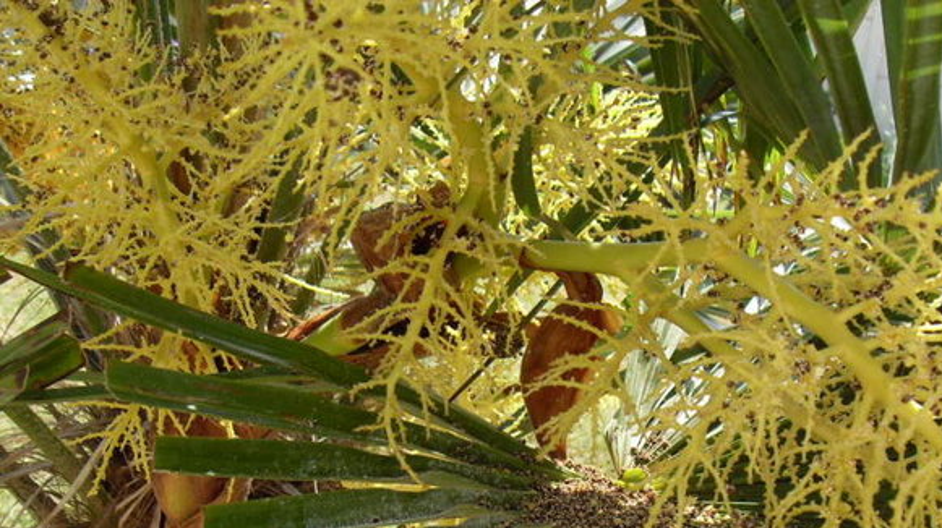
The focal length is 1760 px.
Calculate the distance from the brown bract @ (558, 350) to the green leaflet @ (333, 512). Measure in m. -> 0.30 meters
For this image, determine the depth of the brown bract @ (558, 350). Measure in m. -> 1.33 meters
